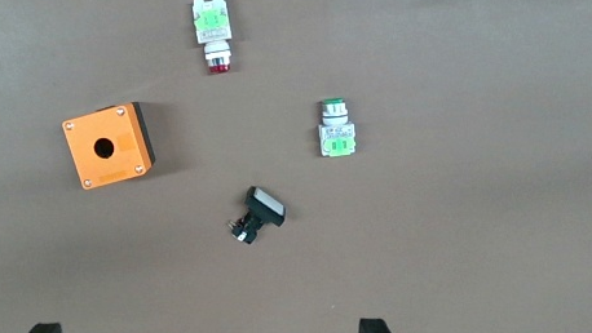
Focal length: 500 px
From the viewpoint of this photo, the orange box is 21.2 inches away.
Edge to edge, the orange box spans 3.2 inches.
